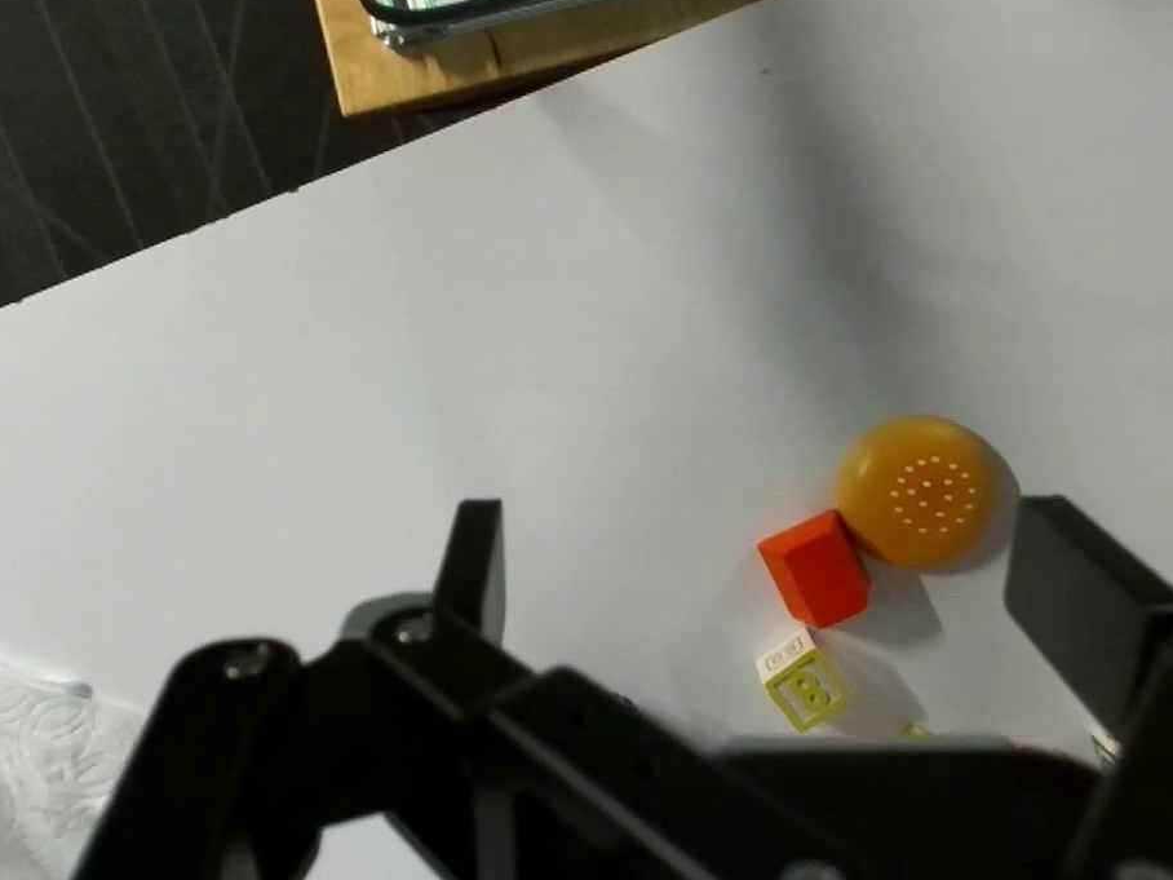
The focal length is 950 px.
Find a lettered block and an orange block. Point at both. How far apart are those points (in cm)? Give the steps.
Lettered block: at (804, 684), depth ≈ 43.4 cm
Orange block: at (815, 567), depth ≈ 42.5 cm
Gap in the image plane ≈ 5.5 cm
Depth gap = 43.4 − 42.5 = 0.9 cm
Straight-line distance = √(gap in the image plane² + depth gap²) = √(5.5² + 0.9²) = 5.6 cm
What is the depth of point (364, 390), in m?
0.462
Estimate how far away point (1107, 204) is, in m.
0.419
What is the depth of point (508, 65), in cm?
55.6
